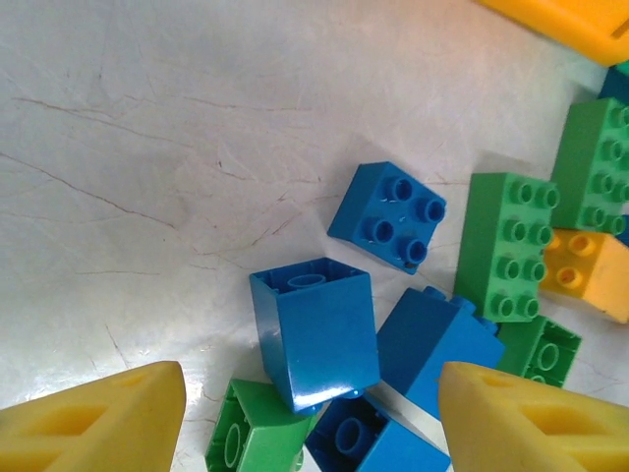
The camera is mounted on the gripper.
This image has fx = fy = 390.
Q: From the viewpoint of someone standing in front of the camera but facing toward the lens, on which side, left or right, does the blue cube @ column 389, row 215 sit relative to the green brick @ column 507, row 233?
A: Right
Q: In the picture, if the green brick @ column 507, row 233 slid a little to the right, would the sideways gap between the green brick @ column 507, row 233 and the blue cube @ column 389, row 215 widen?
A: Yes
